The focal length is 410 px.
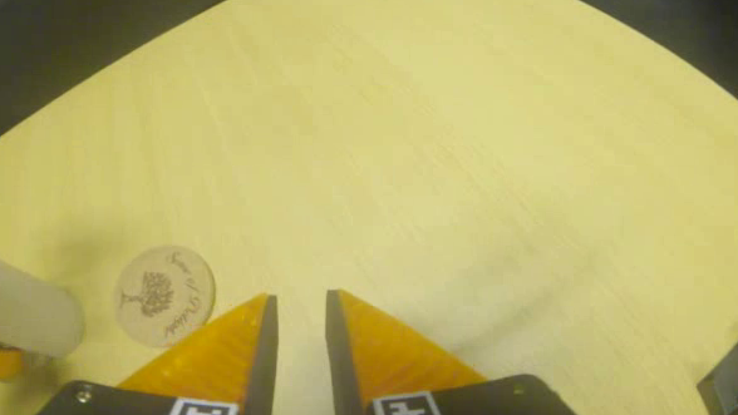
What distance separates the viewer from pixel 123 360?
23.8 centimetres

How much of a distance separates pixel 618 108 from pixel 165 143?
0.41m

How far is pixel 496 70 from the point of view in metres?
0.33

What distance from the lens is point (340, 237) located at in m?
0.28

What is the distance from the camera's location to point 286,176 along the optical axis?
31.2 cm

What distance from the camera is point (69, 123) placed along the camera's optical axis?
1.394 feet

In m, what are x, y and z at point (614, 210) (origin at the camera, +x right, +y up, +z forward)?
(0.166, -0.008, 0.242)

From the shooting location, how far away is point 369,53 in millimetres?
373

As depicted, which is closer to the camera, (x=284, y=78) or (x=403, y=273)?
(x=403, y=273)

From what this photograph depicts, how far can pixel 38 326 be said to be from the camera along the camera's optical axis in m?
0.21

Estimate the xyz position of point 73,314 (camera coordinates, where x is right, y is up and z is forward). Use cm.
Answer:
(-21.8, -10.4, 24.9)

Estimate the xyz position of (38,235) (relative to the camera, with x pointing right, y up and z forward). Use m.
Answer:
(-0.328, -0.045, 0.321)

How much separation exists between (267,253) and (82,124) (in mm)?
347

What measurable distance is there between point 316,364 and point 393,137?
0.19 m

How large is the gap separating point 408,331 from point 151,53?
543 millimetres

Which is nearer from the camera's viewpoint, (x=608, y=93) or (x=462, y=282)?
(x=462, y=282)

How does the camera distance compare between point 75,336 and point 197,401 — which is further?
point 75,336

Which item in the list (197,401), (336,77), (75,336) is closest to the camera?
(197,401)

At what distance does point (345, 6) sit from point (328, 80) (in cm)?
14.6

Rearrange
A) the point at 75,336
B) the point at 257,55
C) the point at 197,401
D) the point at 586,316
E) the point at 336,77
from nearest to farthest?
1. the point at 197,401
2. the point at 586,316
3. the point at 75,336
4. the point at 336,77
5. the point at 257,55

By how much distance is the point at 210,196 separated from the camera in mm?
313

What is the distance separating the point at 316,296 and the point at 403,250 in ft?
0.21

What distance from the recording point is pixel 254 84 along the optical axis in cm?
38.1
